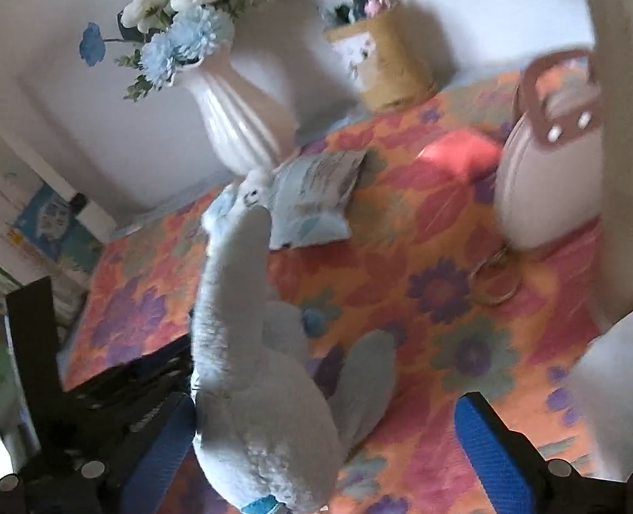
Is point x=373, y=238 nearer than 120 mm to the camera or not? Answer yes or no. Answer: No
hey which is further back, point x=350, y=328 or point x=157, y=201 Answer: point x=157, y=201
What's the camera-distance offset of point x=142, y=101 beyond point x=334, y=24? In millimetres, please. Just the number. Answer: 108
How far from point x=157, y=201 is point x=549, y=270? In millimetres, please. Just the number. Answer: 604
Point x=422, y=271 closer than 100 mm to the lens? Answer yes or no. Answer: No
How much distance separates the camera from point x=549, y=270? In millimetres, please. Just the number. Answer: 159
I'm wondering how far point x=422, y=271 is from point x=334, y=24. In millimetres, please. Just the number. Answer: 310
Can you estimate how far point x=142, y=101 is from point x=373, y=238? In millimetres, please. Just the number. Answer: 428
